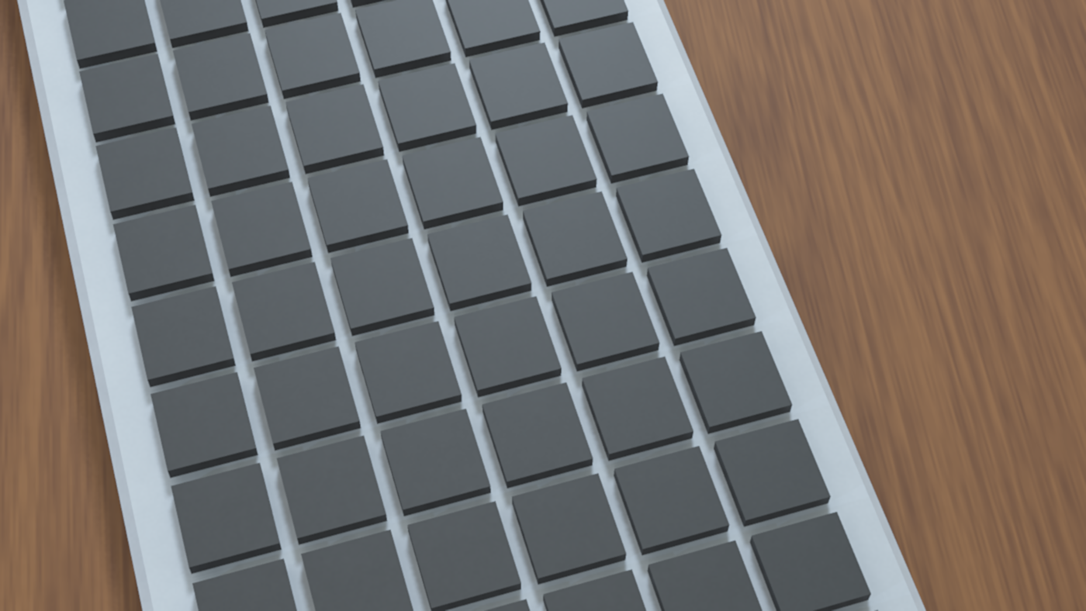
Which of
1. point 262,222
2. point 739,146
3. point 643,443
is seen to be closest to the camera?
point 643,443

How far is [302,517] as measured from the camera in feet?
1.046

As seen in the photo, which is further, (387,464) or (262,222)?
(262,222)

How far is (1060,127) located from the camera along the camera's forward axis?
0.385 m

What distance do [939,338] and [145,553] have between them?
0.514 ft

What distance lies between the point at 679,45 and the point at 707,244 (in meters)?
0.050

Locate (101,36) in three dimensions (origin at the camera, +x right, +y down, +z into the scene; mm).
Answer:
(-90, -55, 371)

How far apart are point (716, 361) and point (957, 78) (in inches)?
3.88

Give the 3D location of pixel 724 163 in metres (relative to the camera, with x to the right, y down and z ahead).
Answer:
(0.036, -0.028, 0.362)

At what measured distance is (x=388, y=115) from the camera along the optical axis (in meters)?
0.365

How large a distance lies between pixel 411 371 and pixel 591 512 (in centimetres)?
4.3

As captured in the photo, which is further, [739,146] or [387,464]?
[739,146]

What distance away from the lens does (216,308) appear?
34.0cm

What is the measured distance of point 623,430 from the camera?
1.077 ft

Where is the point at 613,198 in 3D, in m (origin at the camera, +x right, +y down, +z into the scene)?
(0.014, -0.021, 0.357)

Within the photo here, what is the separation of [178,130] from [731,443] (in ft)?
0.417

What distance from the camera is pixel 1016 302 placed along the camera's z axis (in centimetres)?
36.3

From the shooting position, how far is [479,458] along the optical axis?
0.325 m

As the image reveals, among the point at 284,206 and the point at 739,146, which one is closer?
the point at 284,206

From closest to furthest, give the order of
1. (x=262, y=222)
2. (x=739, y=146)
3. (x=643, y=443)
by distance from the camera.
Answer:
1. (x=643, y=443)
2. (x=262, y=222)
3. (x=739, y=146)

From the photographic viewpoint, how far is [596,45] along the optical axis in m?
0.372

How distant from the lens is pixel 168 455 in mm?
324
